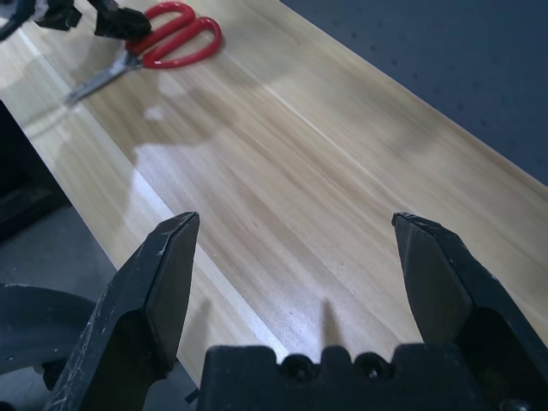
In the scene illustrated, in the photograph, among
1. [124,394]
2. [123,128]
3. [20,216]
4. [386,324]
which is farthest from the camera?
[20,216]

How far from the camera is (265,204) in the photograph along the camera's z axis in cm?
24.9

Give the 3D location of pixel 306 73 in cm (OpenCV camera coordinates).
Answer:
(3.4, -12.3, 32.0)

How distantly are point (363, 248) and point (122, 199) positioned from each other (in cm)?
17.7

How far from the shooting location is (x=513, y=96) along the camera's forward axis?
0.238 metres

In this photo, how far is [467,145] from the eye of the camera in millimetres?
275

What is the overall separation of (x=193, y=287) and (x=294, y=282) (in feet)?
0.215

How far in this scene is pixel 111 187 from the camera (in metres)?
0.253

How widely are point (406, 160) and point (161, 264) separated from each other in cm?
23.2

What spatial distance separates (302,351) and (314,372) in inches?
6.05

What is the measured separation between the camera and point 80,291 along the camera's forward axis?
2.607 ft

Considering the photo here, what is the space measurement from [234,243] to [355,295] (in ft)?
0.287

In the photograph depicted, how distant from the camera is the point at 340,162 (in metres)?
0.268

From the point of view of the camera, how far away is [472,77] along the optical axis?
0.253 m

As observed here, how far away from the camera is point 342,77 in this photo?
0.316 m

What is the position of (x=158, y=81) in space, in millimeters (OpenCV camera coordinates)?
(-104, -113, 313)

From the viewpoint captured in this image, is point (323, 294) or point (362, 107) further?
point (362, 107)

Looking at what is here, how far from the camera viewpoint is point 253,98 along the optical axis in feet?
0.993

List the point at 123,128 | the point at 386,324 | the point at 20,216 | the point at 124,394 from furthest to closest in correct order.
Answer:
the point at 20,216
the point at 123,128
the point at 386,324
the point at 124,394

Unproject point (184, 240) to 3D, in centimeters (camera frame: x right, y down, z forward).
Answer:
(-2.7, 1.2, 10.7)

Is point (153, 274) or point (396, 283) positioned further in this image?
point (396, 283)

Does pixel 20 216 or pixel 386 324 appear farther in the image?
pixel 20 216

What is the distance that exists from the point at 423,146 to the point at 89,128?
0.279 m
